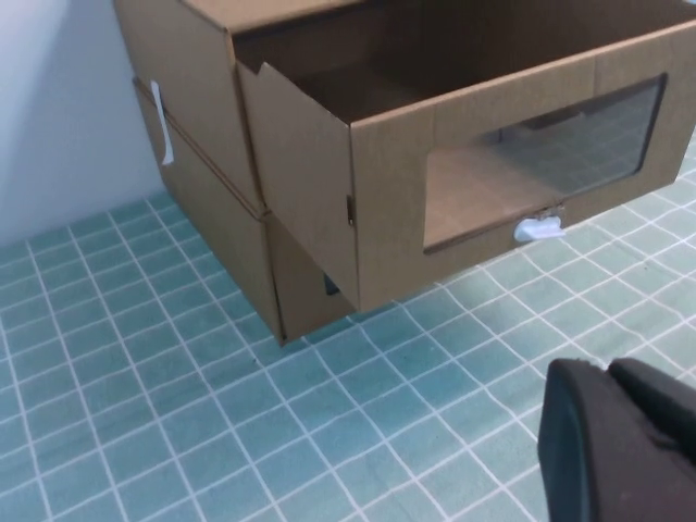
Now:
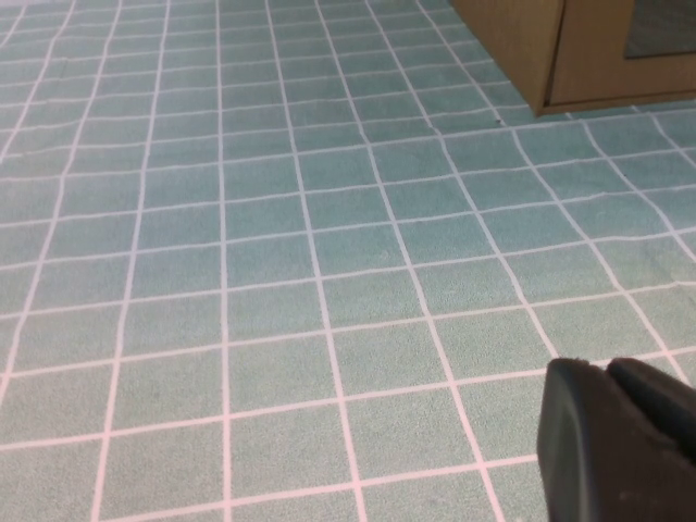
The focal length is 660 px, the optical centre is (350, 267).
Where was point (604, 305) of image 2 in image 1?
out of view
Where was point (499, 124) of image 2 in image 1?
[255, 364]
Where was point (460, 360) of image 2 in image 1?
out of view
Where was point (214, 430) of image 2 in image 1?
out of view
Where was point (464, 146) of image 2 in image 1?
[233, 395]
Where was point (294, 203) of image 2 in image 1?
[110, 501]
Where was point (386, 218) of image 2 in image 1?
[186, 492]
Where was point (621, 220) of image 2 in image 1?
[351, 439]
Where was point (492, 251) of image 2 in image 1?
[268, 501]
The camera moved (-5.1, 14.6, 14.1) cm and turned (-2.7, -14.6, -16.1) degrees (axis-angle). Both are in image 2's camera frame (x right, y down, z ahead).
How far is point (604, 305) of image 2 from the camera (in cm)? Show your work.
Match in image 1: out of view, so can't triangulate
Estimated depth ≈ 30.7 cm
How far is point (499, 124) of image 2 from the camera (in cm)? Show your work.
Match in image 1: (255, 364)
Lens distortion: small
Without the rotation = (255, 364) rotated by (2.7, 14.6, 16.1) degrees = (403, 326)
Parallax in y = 326 − 124 = 202 px
Pixels from centre = 326 − 267 = 59 px
Depth = (focal length × move down − pixels from centre × move ahead) ÷ parallax = (660 × 14.6 − 59 × 14.1) ÷ 202 = (9636 − 831.9) ÷ 202 = 8804.1 ÷ 202 = 43.6 cm
